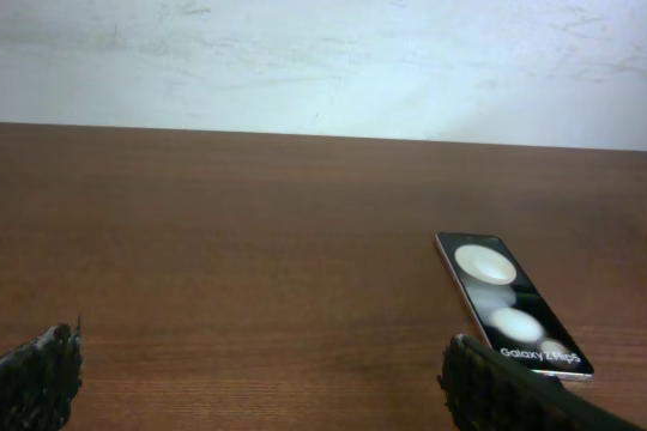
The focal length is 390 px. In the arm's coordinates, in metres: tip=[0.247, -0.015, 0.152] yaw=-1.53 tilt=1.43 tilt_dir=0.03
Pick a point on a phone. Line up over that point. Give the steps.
Phone: pixel (525, 333)
Spot straight below the gripper: below the image
Error right in the image: about 0.219 m
Error up in the image: about 0.147 m
Image right, in the arm's axes = (cos(yaw), sin(yaw)) = (cos(-1.53), sin(-1.53)) = (0.041, -0.999)
Image up, in the arm's axes = (-sin(yaw), cos(yaw)) = (0.999, 0.041)
Move = error right * image right + error up * image up = 0.219 * (0.041, -0.999) + 0.147 * (0.999, 0.041) = (0.156, -0.213) m
New position = tip + move = (0.247, -0.015) + (0.156, -0.213) = (0.403, -0.228) m
Length of the move = sqrt(0.156^2 + (-0.213)^2) = 0.264 m
Lined up before the move (within 0.02 m)? 0.264 >= 0.02, so no
